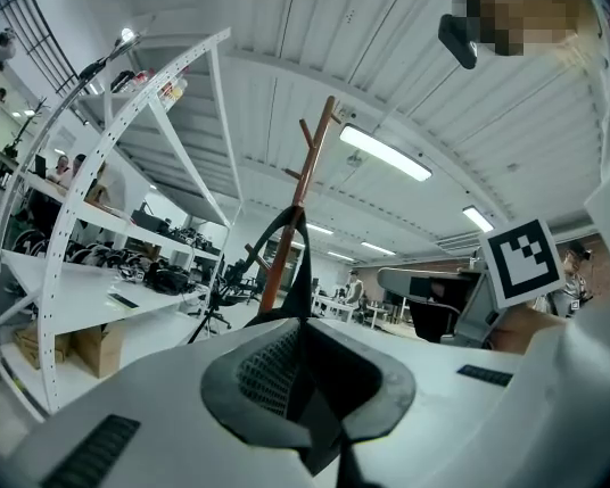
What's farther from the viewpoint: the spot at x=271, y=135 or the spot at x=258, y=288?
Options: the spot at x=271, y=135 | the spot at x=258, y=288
the spot at x=258, y=288
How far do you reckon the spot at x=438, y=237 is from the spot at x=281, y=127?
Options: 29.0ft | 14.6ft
14.6ft
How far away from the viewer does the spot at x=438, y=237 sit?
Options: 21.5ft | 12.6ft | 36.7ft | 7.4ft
12.6ft
